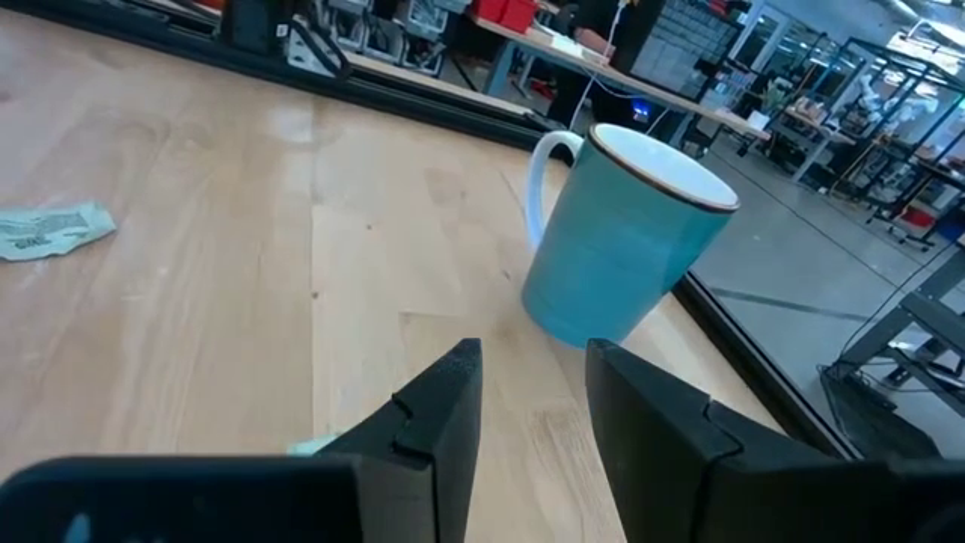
Swiping on a touchscreen showing this image from the pale green packet seen at (41, 233) straight over to the mug seen at (644, 208), would the swipe go left or right?
Answer:
right
If the camera image is displayed rotated a half-turn, which side, right or left, would the pale green packet seen at (41, 233) be on relative to the mug seen at (644, 208)?
Answer:
right
